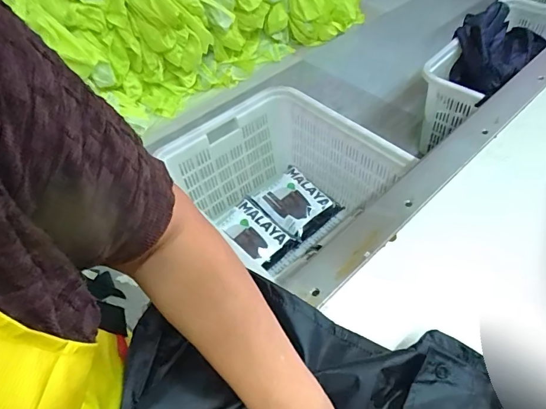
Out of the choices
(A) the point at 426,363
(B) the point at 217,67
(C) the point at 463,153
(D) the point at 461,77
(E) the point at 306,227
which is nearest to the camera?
(A) the point at 426,363

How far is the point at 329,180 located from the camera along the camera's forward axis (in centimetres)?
149.3

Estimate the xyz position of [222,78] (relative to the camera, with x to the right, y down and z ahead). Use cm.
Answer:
(-25.4, -63.6, 207.3)

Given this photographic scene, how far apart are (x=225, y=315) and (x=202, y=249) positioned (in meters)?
0.056

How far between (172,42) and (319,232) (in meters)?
1.064

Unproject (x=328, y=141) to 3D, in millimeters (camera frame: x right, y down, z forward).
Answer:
(189, -214, 1373)

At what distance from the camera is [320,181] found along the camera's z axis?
1527 mm

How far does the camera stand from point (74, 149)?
228 mm

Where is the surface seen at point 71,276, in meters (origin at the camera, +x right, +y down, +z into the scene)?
(-0.123, 0.044, 0.258)

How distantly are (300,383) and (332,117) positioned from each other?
1.083 m

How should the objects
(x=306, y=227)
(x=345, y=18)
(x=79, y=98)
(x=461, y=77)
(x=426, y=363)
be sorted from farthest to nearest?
(x=345, y=18) > (x=461, y=77) > (x=306, y=227) > (x=426, y=363) > (x=79, y=98)

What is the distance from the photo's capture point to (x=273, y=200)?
1479 millimetres

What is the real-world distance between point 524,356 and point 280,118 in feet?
3.664

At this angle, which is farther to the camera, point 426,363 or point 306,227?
point 306,227

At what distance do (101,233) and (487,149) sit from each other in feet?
1.747

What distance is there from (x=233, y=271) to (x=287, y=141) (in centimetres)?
120.5

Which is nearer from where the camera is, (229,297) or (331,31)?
(229,297)

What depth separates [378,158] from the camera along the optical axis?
49.98 inches

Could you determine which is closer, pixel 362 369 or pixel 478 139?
pixel 362 369

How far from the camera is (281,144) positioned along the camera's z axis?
60.41 inches

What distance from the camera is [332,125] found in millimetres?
1324

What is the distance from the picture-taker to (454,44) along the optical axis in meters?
1.561

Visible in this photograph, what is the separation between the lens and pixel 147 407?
1.182 ft
